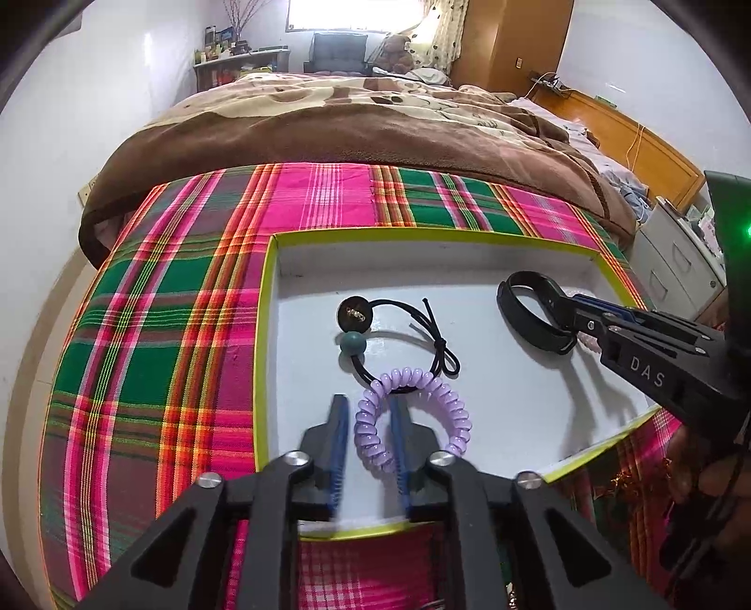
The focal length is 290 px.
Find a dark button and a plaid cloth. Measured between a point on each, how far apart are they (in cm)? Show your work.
Dark button: at (356, 312), depth ~ 14.8 cm
Plaid cloth: at (152, 399), depth ~ 11.9 cm
Gap in the image plane ~ 11.9 cm
Depth gap = 14.8 - 11.9 = 2.9 cm
Straight-line distance = sqrt(gap in the image plane**2 + depth gap**2) = sqrt(11.9**2 + 2.9**2) = 12.2 cm
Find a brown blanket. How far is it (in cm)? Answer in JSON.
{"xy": [262, 117], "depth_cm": 50.0}
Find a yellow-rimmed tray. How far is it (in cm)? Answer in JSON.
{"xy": [543, 411], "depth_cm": 14.1}
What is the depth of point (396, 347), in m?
0.15
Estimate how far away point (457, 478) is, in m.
0.07
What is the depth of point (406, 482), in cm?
7.3
